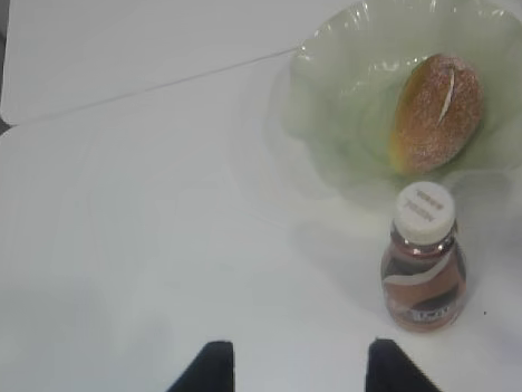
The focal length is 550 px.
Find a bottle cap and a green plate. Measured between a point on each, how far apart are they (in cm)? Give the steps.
Bottle cap: pixel (425, 214), depth ≈ 29.0 cm
Green plate: pixel (350, 69), depth ≈ 52.4 cm
Gap in the image plane ≈ 14.8 cm
Depth gap = 52.4 - 29.0 = 23.4 cm
Straight-line distance = √(gap in the image plane² + depth gap²) = √(14.8² + 23.4²) = 27.7 cm
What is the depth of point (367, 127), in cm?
51.6
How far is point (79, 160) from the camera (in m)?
0.579
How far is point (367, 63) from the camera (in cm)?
52.8
